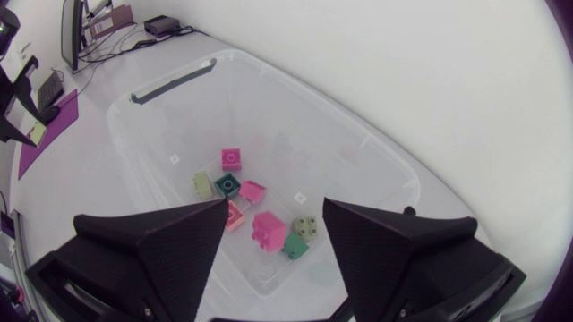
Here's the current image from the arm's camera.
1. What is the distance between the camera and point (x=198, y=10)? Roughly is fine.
About 64 cm.
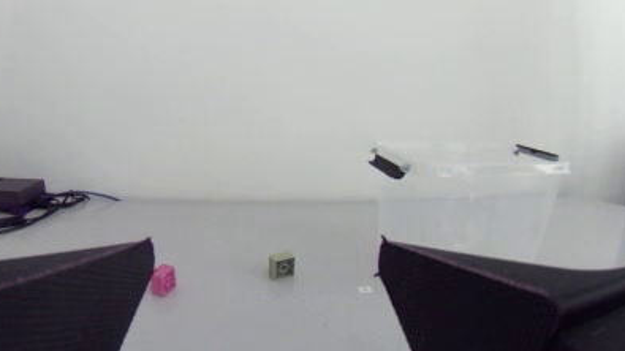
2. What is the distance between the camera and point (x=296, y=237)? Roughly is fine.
About 62 cm.
